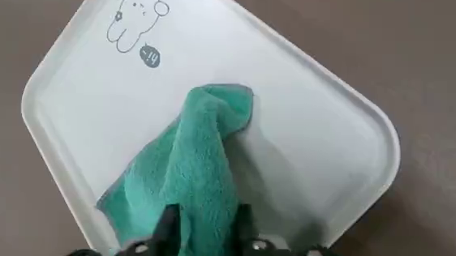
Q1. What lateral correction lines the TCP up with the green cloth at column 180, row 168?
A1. The off-center distance of the green cloth at column 180, row 168 from the gripper centerline is 1.5 centimetres left.

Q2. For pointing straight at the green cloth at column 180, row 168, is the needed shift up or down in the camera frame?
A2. To aim directly at the green cloth at column 180, row 168, the end effector must shift, in its own camera frame, up.

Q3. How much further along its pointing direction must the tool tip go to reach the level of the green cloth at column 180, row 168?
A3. The remaining forward travel before the fingers are even with the green cloth at column 180, row 168 is 0.7 centimetres.

